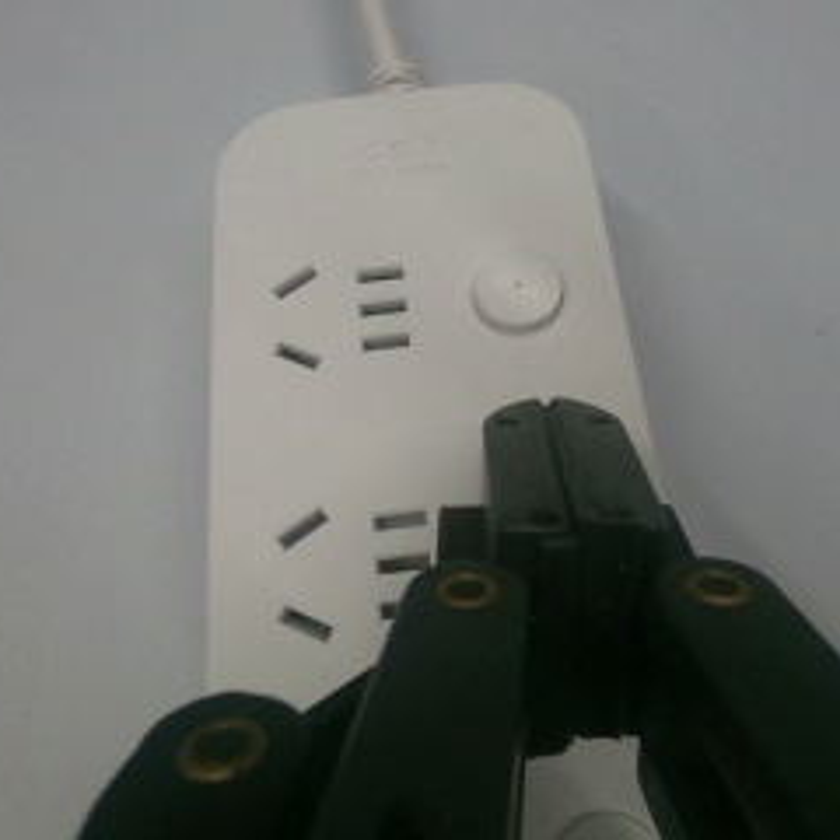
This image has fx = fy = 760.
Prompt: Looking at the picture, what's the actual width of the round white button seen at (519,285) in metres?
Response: 0.014

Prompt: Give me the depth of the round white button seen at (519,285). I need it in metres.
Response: 0.122

